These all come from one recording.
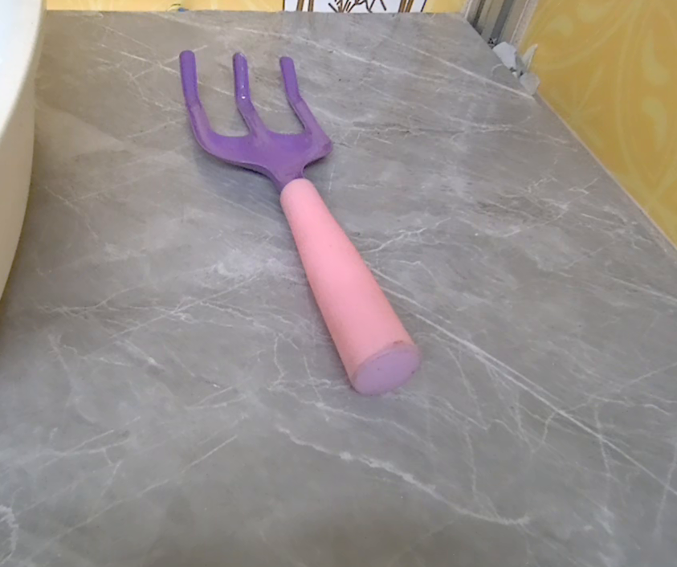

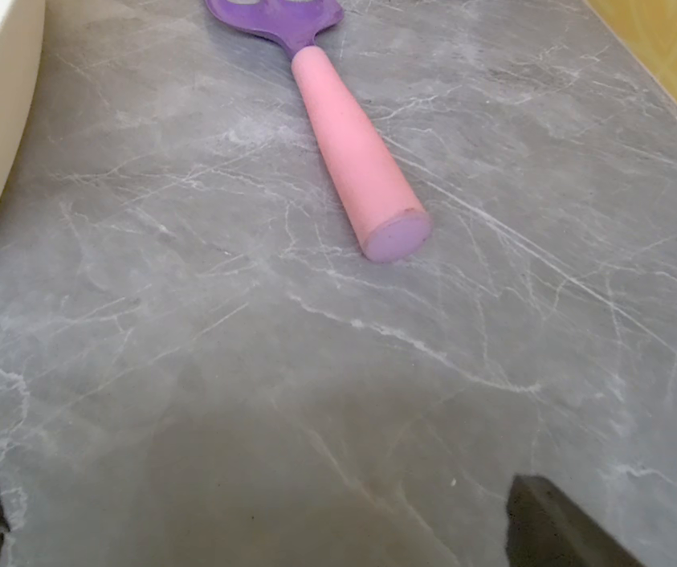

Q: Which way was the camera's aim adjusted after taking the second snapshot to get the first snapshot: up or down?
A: Up
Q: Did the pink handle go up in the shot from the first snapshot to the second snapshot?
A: Yes
